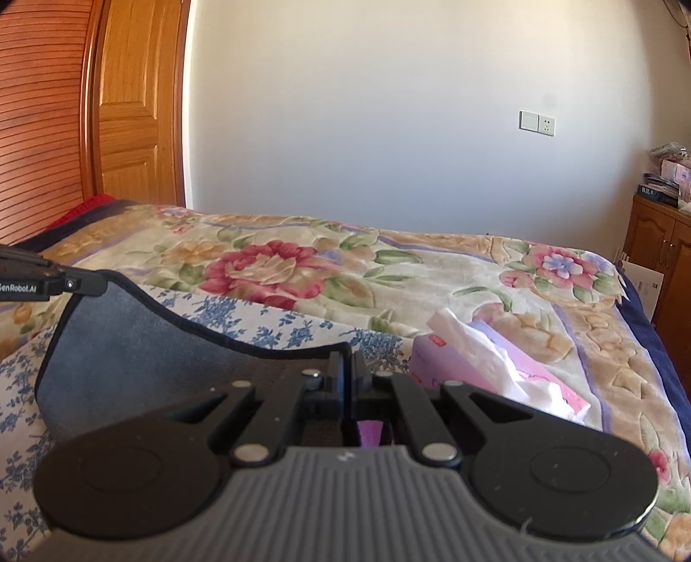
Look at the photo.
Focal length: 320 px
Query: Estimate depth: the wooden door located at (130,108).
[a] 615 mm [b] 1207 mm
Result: [b] 1207 mm
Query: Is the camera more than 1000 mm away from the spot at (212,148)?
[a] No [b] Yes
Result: [b] Yes
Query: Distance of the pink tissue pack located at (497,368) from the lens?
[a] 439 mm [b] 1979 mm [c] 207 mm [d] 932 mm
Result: [c] 207 mm
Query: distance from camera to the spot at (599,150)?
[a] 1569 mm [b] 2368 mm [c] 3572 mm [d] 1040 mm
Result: [d] 1040 mm
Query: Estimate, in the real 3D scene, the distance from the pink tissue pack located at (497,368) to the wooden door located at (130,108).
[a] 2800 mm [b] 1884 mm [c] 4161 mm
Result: [b] 1884 mm
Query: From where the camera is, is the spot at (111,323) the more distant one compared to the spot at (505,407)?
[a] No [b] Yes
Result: [b] Yes
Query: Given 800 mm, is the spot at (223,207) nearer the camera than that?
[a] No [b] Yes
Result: [a] No
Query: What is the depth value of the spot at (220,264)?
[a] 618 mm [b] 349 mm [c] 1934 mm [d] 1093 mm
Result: [a] 618 mm
